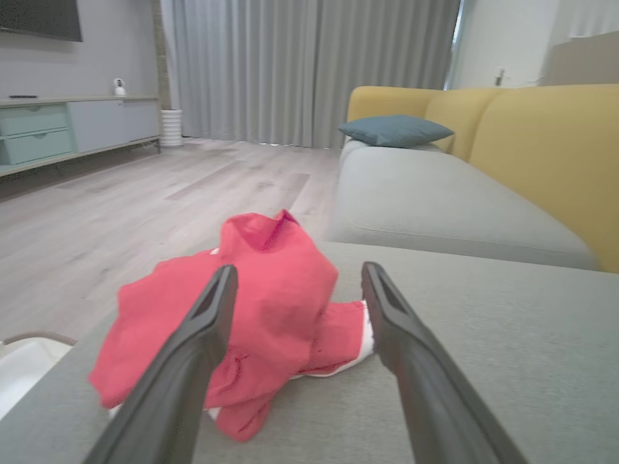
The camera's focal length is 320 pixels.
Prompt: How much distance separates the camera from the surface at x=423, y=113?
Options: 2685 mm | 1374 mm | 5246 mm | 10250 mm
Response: 2685 mm

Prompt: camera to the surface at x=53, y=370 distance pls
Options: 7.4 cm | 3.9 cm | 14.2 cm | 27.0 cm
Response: 27.0 cm

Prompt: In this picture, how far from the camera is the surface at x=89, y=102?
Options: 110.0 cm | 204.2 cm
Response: 204.2 cm

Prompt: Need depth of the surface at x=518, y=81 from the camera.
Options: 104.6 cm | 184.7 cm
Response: 184.7 cm

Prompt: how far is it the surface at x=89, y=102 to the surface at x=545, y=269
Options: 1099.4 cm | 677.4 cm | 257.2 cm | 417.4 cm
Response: 257.2 cm

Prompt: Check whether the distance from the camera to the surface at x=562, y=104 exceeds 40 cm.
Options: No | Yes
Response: Yes

